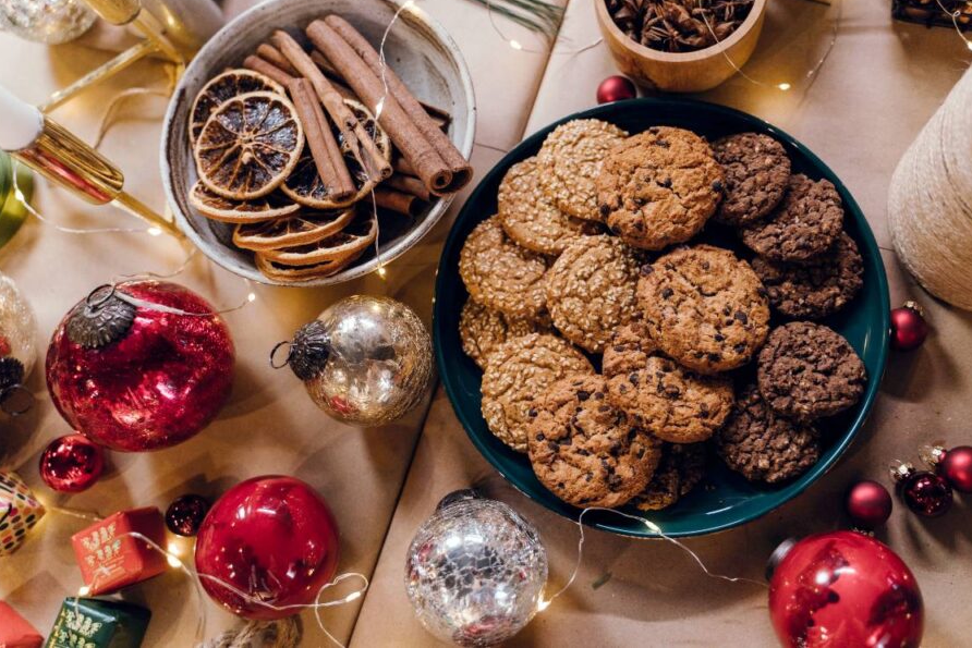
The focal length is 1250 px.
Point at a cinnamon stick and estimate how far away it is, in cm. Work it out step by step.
Pixel: (388, 110)
Endpoints: (314, 22), (448, 188)
Size in the image = √((448 − 314)² + (188 − 22)²) = 213 px
Actual size ≈ 11.4 cm
Distance from the camera = focal length × actual size ÷ size in the image = 1250 × 11.4 ÷ 213 = 66.9 cm
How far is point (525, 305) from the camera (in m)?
0.66
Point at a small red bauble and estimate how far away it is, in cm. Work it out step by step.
Pixel: (267, 548)
Endpoints: (220, 604), (315, 491)
Size in the image = √((315 − 220)² + (604 − 491)²) = 148 px
Actual size ≈ 7.7 cm
Distance from the camera = focal length × actual size ÷ size in the image = 1250 × 7.7 ÷ 148 = 65.0 cm
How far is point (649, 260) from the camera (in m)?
0.66
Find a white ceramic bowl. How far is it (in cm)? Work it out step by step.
Pixel: (400, 52)
Endpoints: (168, 199), (447, 33)
Size in the image = √((447 − 168)² + (199 − 33)²) = 325 px
Actual size ≈ 18.1 cm
Distance from the camera = focal length × actual size ÷ size in the image = 1250 × 18.1 ÷ 325 = 69.6 cm
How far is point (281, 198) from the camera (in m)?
0.66
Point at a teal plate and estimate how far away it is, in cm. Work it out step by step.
Pixel: (718, 484)
Endpoints: (434, 310), (886, 351)
Size in the image = √((886 − 434)² + (351 − 310)²) = 454 px
Actual size ≈ 23.7 cm
Distance from the camera = focal length × actual size ÷ size in the image = 1250 × 23.7 ÷ 454 = 65.3 cm
